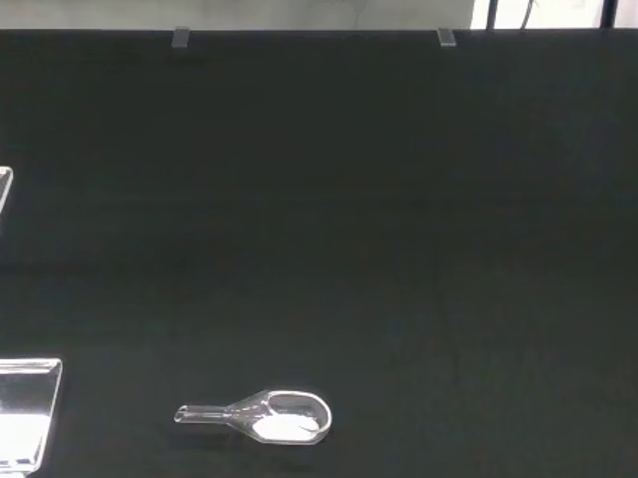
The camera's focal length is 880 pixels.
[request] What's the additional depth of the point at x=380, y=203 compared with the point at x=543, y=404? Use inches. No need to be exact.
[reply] Approximately 7 inches.
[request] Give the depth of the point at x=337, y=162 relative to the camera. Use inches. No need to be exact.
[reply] Approximately 33 inches.
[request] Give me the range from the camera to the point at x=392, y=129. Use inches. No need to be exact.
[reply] Approximately 35 inches.
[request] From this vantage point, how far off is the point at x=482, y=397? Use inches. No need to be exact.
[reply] Approximately 25 inches.
